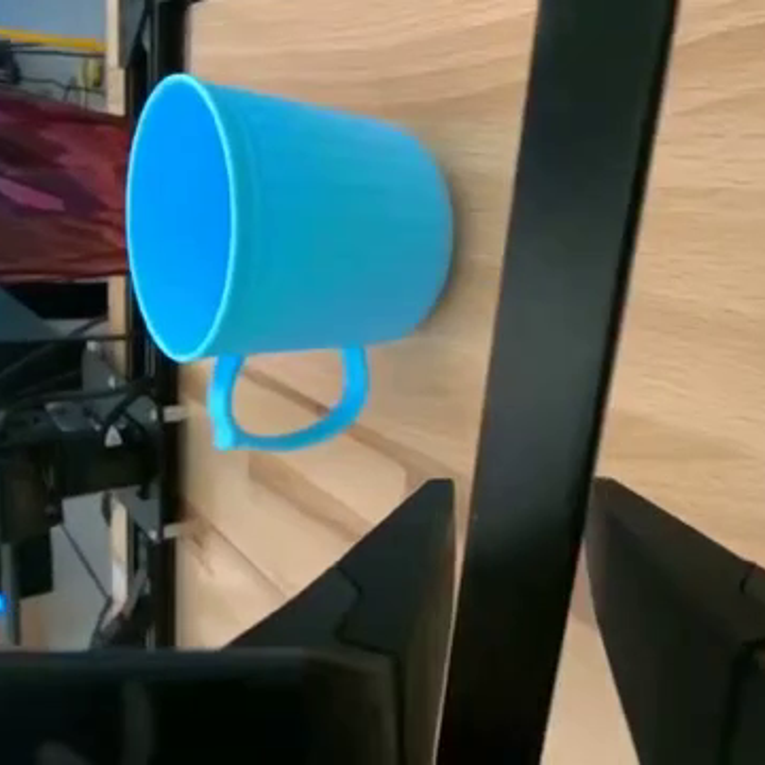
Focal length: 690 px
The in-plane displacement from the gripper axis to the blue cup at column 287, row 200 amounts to 7.2 centimeters left and 3.2 centimeters up.
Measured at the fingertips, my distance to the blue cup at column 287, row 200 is 16.9 centimeters.
